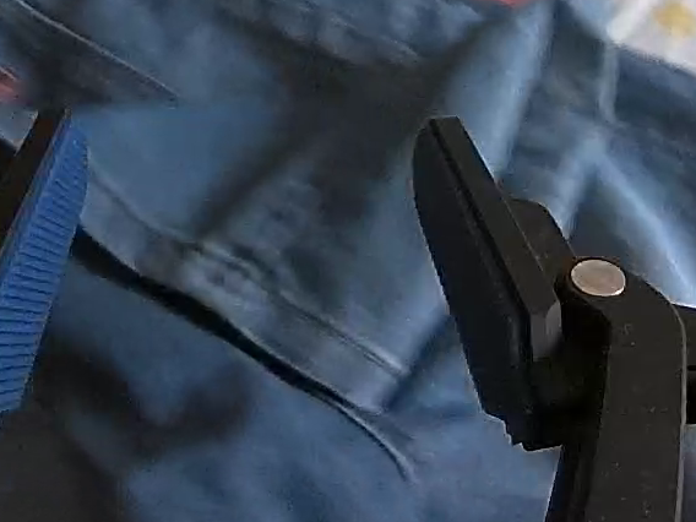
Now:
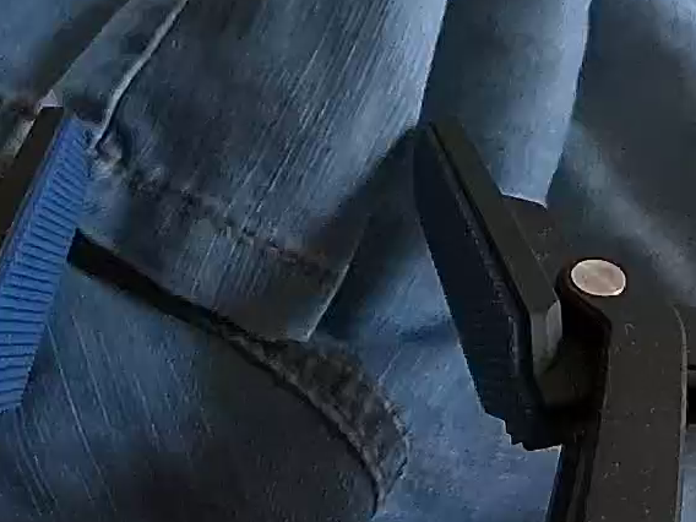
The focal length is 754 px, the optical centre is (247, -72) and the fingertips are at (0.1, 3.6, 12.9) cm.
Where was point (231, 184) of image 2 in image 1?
[344, 311]
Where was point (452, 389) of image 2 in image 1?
[468, 443]
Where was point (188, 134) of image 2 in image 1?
[311, 274]
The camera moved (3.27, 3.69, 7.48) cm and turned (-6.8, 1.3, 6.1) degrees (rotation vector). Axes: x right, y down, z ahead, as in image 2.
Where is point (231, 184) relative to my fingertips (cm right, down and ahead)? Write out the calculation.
Same point in image 1: (344, 311)
Lens distortion: too large to triangulate
Depth by eye: about 11.3 cm
Right of the camera: about -0.3 cm
Down from the camera: about 4.0 cm
From the fingertips = (right, down, depth) - fingertips = (-0.3, 4.0, 11.3) - (0.1, 3.6, 12.9) = (-0.4, 0.4, -1.6) cm
Is that point where the fingertips would close? yes
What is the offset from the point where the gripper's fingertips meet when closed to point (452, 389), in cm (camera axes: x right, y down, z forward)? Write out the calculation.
Same point in image 1: (468, 443)
Lens distortion: too large to triangulate
Depth by eye: about 11.2 cm
Right of the camera: about 3.6 cm
Down from the camera: about 8.2 cm
From the fingertips = (right, down, depth) - fingertips = (3.6, 8.2, 11.2) - (0.1, 3.6, 12.9) = (3.5, 4.6, -1.7) cm
Is that point where the fingertips would close? no
